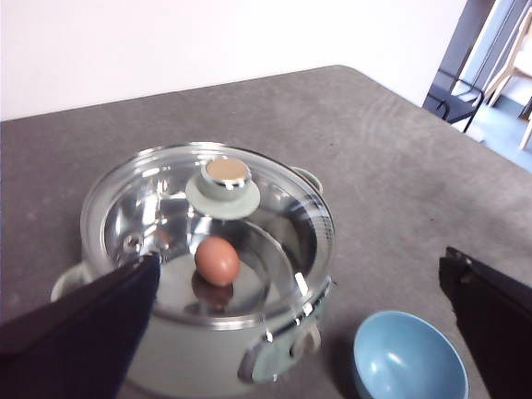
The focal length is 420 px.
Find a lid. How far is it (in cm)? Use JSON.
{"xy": [175, 196], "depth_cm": 48.1}
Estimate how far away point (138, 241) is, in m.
0.45
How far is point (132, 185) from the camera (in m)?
0.43
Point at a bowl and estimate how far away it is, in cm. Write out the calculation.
Pixel: (404, 357)
Edges: (354, 354), (457, 354)
Size in the image = 457 − 354 = 103 px
Physical size ≈ 10.8 cm
Distance = focal length × physical size / size in the image = 420 × 10.8 / 103 = 44.0 cm
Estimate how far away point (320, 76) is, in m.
1.07
